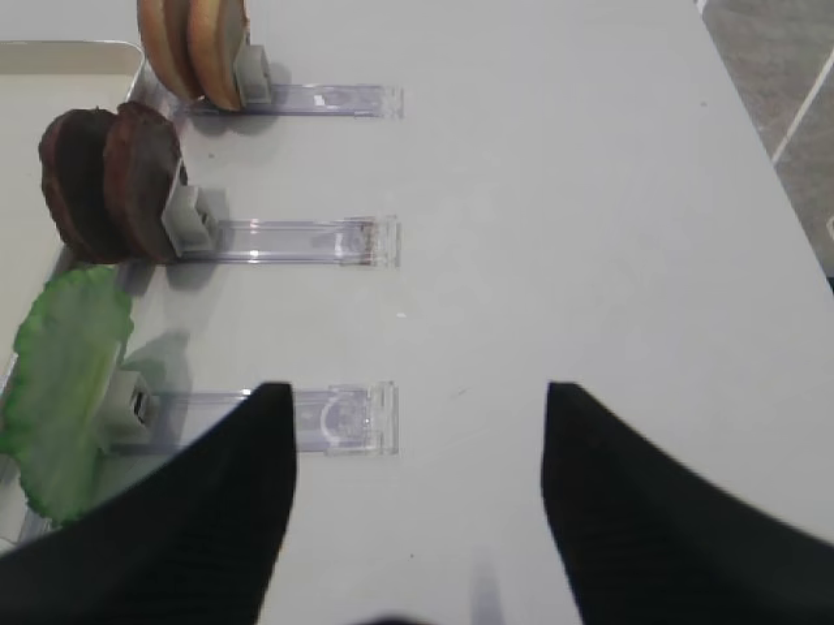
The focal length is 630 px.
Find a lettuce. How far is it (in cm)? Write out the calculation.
Position in the image: (65, 378)
Edge pixels: (33, 508), (89, 267)
Size in the image = √((89 - 33)² + (508 - 267)²) = 247 px
Real size ≈ 10.8 cm
Distance from the camera = focal length · real size / size in the image = 630 · 10.8 / 247 = 27.5 cm
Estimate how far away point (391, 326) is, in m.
0.380
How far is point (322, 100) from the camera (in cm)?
50.2
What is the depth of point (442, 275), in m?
0.403
